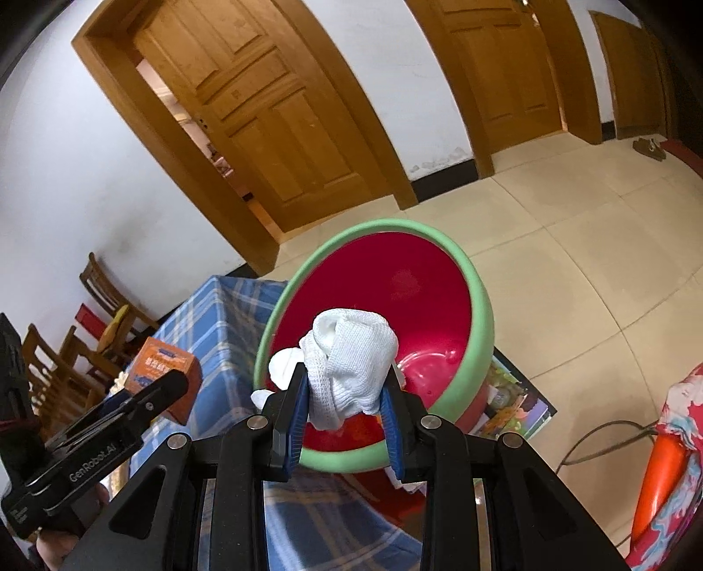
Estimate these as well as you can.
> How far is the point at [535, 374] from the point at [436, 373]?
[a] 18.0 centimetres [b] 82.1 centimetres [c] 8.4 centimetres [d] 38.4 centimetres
[d]
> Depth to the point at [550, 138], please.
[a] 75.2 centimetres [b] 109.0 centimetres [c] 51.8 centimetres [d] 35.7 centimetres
[b]
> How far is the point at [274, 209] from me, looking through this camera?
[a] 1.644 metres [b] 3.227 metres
[a]
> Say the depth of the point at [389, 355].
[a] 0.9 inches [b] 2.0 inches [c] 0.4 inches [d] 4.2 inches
[d]
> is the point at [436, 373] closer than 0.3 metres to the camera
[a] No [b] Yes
[a]
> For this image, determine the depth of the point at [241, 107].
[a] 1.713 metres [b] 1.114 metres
[b]
